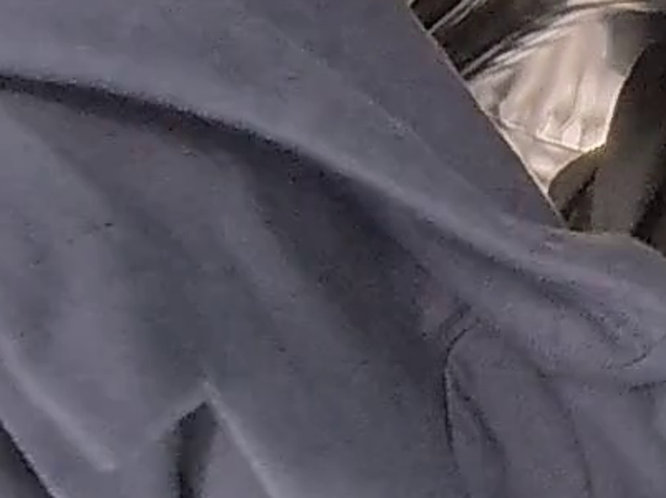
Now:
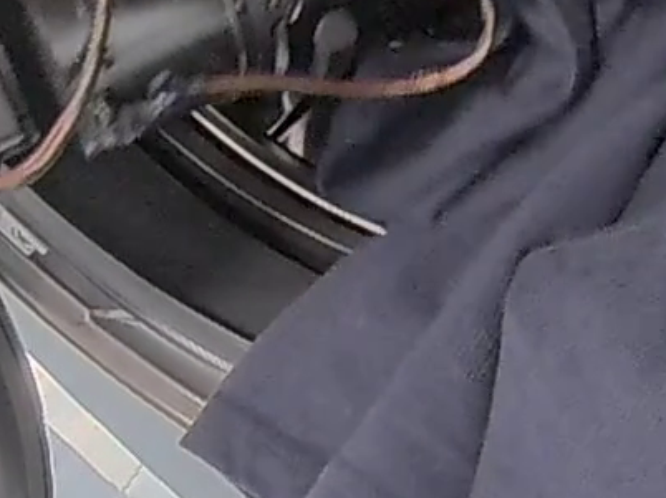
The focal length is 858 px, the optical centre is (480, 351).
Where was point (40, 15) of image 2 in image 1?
moved
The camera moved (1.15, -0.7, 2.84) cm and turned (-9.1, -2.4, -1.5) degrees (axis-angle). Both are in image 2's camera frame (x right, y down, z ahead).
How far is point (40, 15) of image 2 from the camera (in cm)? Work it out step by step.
Same point in image 1: it moved, so can't triangulate
Estimated depth ~ 18.0 cm
